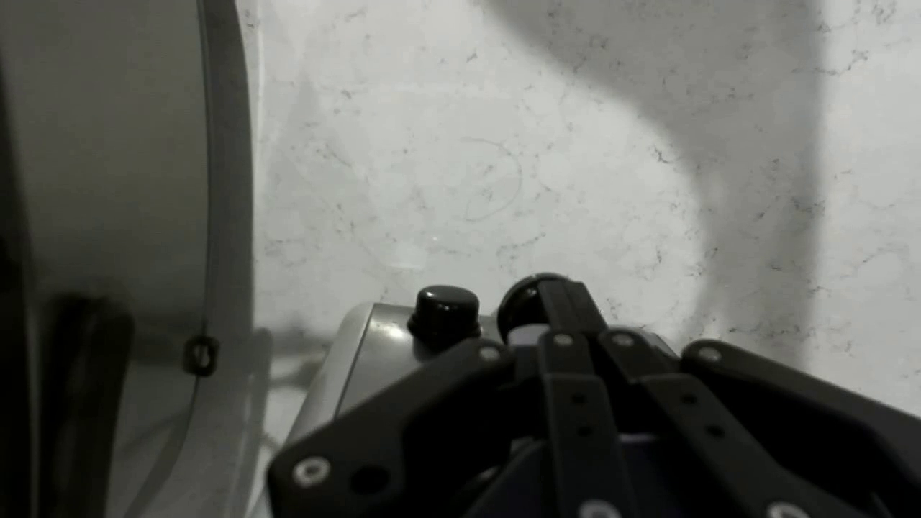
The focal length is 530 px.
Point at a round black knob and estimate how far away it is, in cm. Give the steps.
Location: (442, 324)
Edges: (410, 317), (478, 317)
Size in pixels = 478 − 410 = 68 px
Physical size ≈ 2.6 cm
Depth = focal length × physical size ÷ size in pixels = 530 × 2.6 ÷ 68 = 20.3 cm
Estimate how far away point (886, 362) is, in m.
0.282
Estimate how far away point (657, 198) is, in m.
0.252
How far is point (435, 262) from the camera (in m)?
0.256
